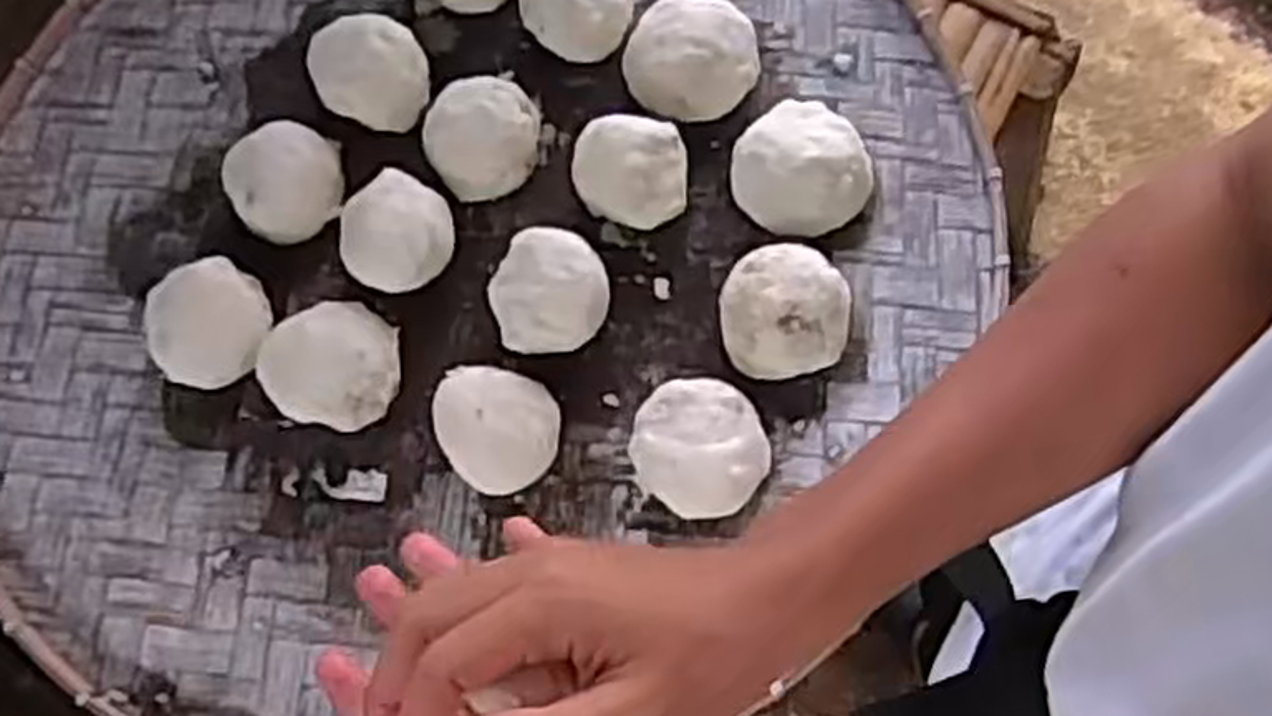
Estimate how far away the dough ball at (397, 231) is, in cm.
81.3
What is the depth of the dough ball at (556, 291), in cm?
79.7
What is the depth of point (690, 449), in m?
0.750
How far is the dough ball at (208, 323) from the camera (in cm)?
81.4
